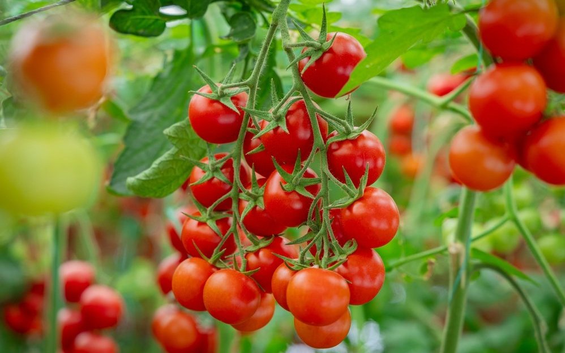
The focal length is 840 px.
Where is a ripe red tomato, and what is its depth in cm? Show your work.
Pixel: (508, 99)
Edges: (476, 123), (540, 75)
Apparent size = √((540 − 476)² + (123 − 75)²) = 80 px
Real size ≈ 3.8 cm
Depth = focal length × real size ÷ apparent size = 840 × 3.8 ÷ 80 = 39.9 cm
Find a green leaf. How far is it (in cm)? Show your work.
Pixel: (402, 38)
Edges: (338, 94), (448, 6)
Apparent size = √((448 − 338)² + (94 − 6)²) = 141 px
Real size ≈ 7.0 cm
Depth = focal length × real size ÷ apparent size = 840 × 7.0 ÷ 141 = 41.7 cm
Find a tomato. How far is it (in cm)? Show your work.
Pixel: (62, 63)
Edges: (11, 56), (110, 68)
Apparent size = √((110 − 11)² + (68 − 56)²) = 100 px
Real size ≈ 3.0 cm
Depth = focal length × real size ÷ apparent size = 840 × 3.0 ÷ 100 = 25.2 cm
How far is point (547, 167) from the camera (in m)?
0.40
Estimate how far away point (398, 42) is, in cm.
41.0
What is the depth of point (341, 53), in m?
0.42
